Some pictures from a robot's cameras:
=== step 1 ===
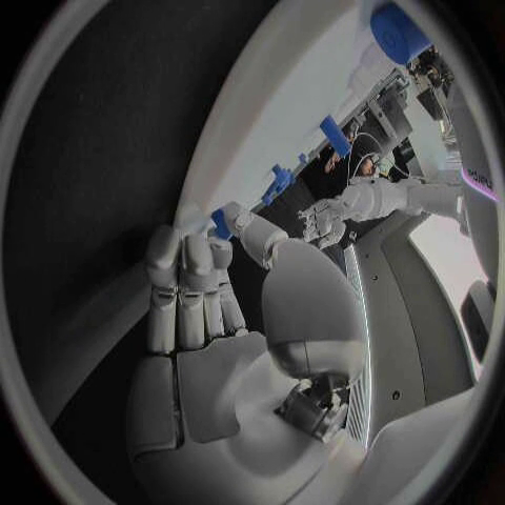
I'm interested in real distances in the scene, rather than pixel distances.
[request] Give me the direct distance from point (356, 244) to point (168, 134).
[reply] 354.7 centimeters
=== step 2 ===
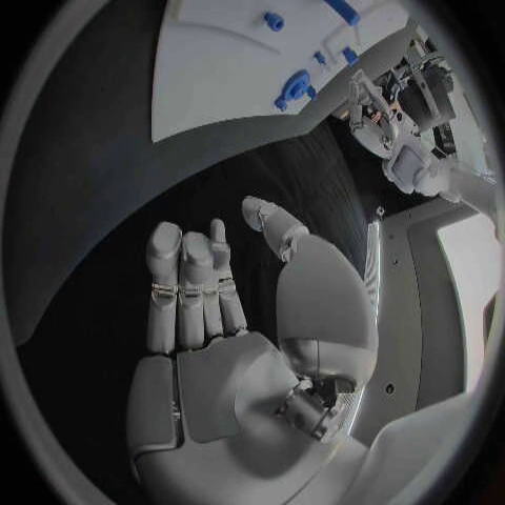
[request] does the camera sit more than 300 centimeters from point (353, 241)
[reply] No
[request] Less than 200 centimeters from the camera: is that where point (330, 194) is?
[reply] Yes
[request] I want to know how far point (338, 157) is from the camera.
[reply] 169.6 centimeters
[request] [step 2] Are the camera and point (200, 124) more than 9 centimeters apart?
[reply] Yes
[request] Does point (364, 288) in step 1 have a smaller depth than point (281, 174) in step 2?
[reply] No
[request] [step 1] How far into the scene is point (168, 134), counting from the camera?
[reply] 4.4 centimeters
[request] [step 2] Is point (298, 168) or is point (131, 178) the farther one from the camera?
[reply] Point (298, 168)
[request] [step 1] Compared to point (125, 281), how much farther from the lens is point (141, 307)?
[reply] 8.5 centimeters
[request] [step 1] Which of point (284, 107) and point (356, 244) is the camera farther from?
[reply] Point (356, 244)
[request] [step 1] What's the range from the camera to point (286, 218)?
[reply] 145.3 centimeters
